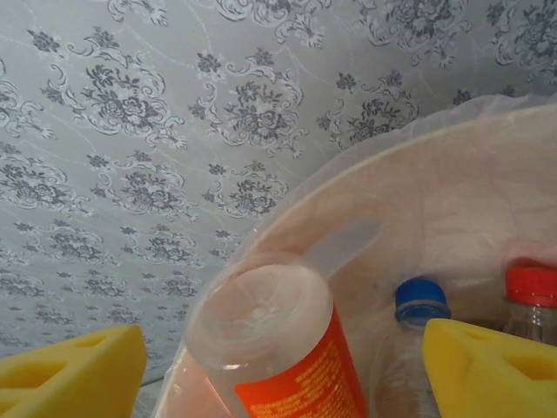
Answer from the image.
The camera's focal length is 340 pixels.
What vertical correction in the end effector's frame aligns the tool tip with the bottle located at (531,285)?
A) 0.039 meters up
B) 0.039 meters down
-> B
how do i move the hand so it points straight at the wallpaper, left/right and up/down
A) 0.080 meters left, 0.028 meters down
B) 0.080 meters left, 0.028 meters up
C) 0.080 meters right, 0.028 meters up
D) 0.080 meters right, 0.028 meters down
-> B
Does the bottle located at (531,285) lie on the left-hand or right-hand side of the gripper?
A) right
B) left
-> A
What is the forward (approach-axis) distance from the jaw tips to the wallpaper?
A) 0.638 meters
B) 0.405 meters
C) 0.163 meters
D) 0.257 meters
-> C
